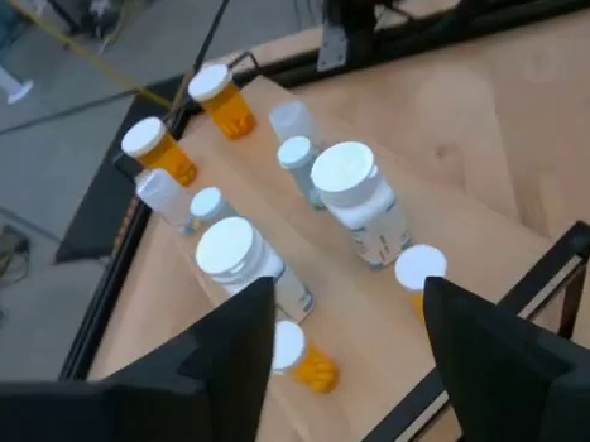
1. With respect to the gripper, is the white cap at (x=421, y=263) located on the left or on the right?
right
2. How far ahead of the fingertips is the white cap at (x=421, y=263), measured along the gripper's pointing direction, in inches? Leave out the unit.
3.8
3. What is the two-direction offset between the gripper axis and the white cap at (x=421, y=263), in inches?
right by 1.7 / down by 1.4
